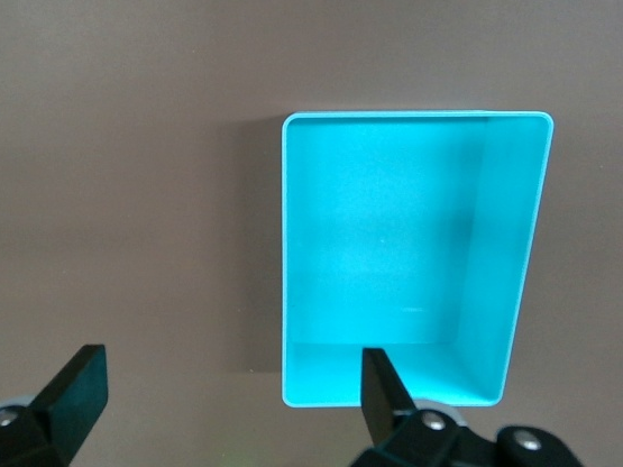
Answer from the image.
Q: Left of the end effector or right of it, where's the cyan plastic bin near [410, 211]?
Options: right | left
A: right
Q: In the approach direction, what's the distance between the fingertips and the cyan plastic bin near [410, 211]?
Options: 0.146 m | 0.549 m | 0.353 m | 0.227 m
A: 0.353 m
